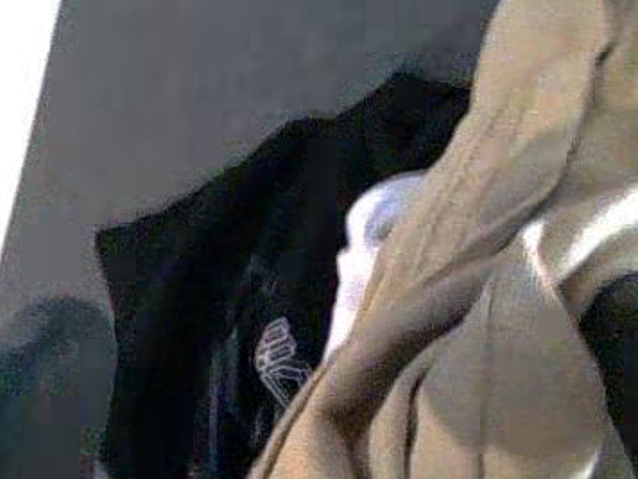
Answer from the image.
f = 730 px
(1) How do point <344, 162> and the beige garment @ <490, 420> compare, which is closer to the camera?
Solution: The beige garment @ <490, 420> sits closer.
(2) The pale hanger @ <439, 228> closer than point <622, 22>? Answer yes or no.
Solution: No pale hanger in view, so I can't say.
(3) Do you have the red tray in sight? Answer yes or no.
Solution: No.
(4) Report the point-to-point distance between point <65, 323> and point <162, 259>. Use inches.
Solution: Somewhere around 8.3 in.
